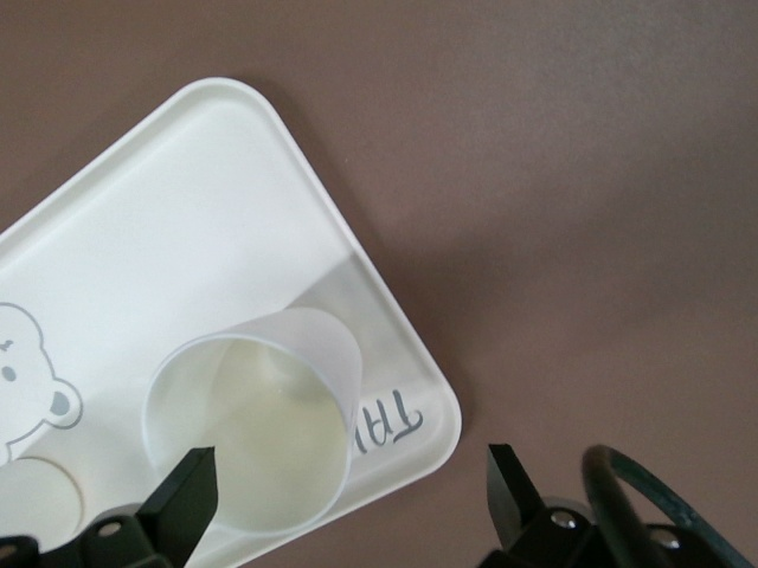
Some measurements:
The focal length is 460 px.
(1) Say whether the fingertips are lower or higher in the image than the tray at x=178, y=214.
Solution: Lower.
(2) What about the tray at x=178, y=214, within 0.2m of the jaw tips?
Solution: Yes.
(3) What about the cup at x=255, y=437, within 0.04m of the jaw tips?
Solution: No.
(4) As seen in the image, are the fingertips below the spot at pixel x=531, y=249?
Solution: Yes.
